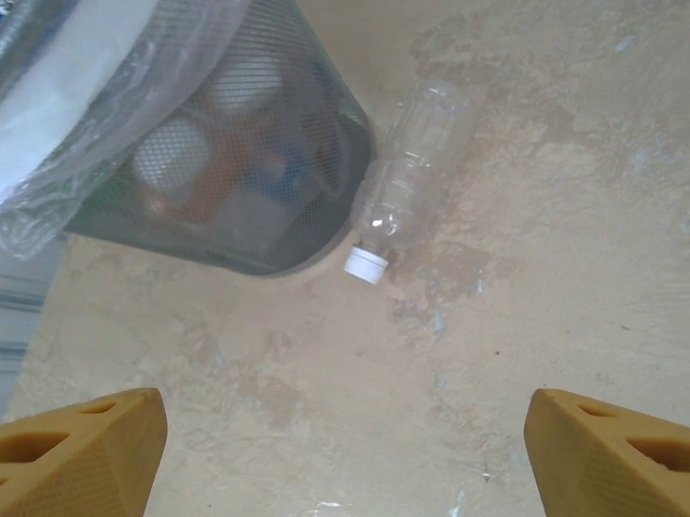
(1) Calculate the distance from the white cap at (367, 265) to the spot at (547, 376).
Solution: About 14.8 cm, straight-line.
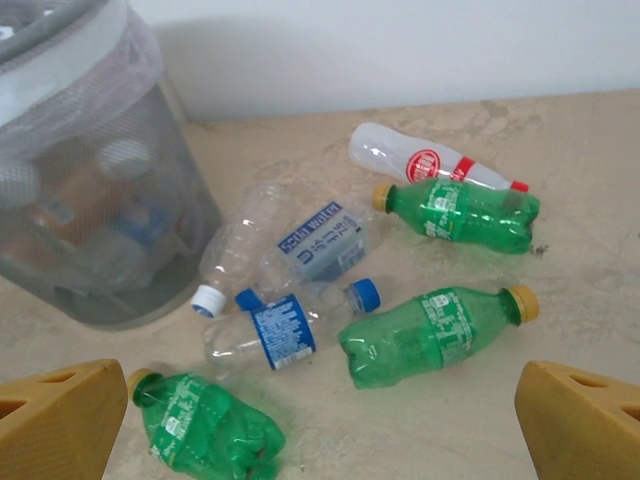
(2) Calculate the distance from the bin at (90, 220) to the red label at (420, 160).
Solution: About 33.0 cm, straight-line.
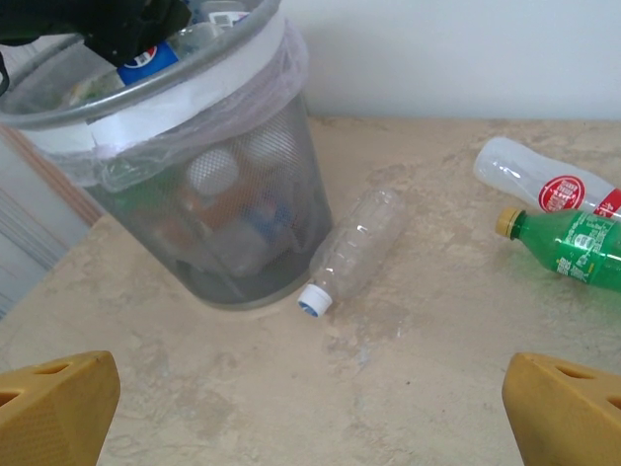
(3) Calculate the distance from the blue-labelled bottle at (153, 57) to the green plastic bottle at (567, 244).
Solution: About 36.9 cm, straight-line.
